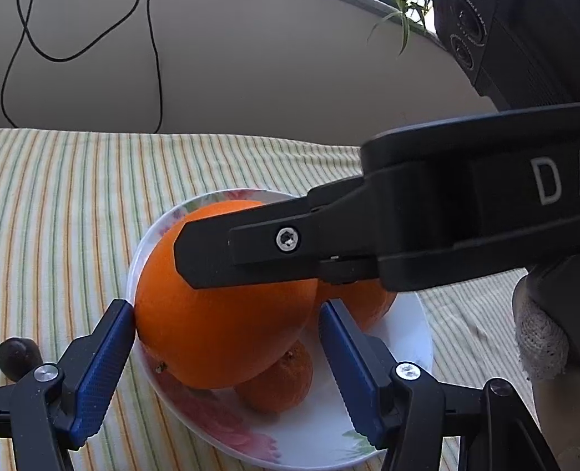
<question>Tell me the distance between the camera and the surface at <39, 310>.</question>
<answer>5.6 inches from the camera.</answer>
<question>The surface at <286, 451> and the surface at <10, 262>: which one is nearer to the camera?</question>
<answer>I'd say the surface at <286, 451>.</answer>
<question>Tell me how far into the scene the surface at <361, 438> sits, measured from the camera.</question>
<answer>That's 5.4 inches.</answer>
